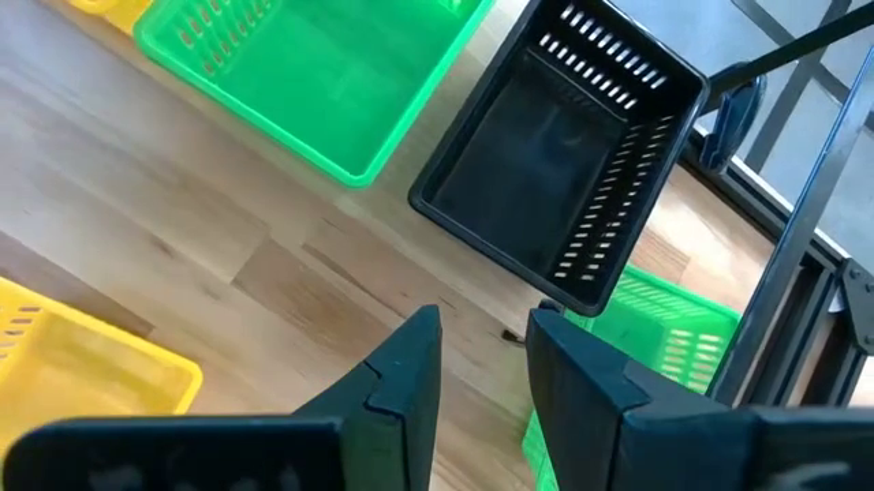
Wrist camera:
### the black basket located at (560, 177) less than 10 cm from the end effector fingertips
No

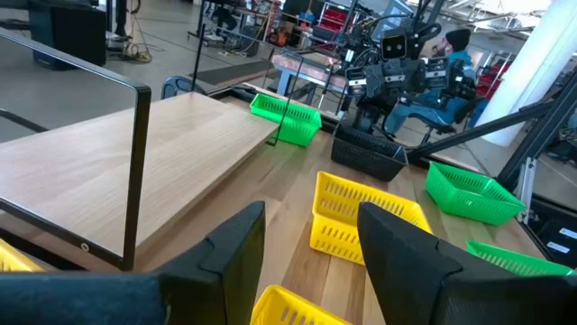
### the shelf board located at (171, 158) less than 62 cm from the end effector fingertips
Yes

